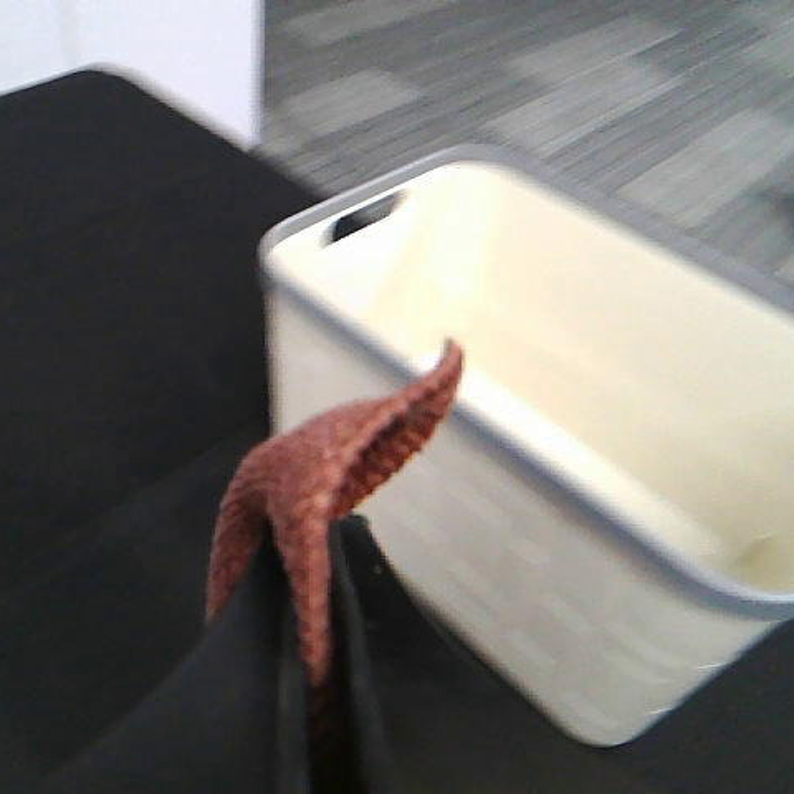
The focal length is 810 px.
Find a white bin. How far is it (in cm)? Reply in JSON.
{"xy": [617, 513], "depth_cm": 39.2}
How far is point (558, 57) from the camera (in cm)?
323.6
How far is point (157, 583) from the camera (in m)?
0.57
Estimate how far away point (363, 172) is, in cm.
246.8
